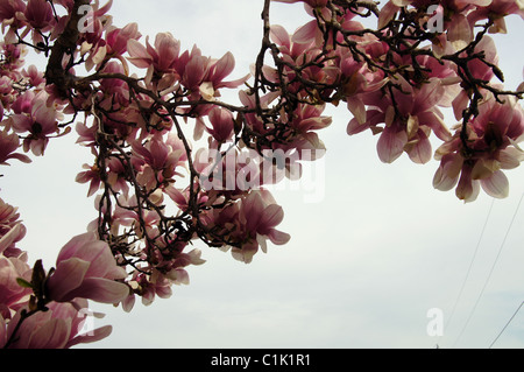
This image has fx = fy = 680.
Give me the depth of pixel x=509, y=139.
approx. 93.0 centimetres
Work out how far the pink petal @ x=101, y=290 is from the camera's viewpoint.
approx. 76.0 centimetres
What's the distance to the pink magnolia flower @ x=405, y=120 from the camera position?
approx. 99.8 centimetres
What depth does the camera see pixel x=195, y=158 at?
approx. 130.8 centimetres
